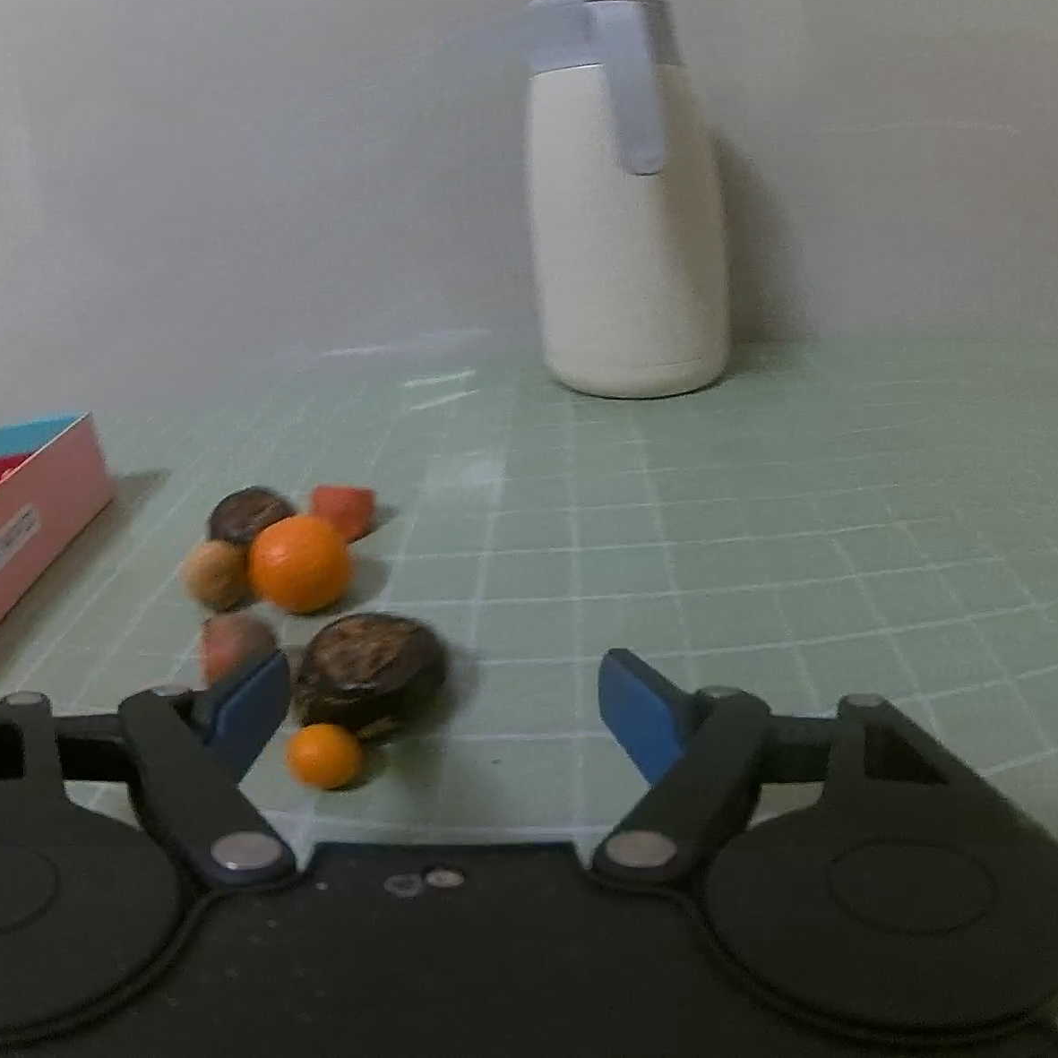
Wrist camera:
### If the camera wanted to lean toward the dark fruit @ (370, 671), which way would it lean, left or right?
Left

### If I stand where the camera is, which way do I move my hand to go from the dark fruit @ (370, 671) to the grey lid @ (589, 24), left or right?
Right

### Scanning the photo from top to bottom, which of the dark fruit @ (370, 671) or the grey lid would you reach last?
The dark fruit

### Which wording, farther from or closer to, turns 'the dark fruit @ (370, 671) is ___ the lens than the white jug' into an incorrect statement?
Farther from

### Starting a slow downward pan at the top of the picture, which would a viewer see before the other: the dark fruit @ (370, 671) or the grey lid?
The grey lid

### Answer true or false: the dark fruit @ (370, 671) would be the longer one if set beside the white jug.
False

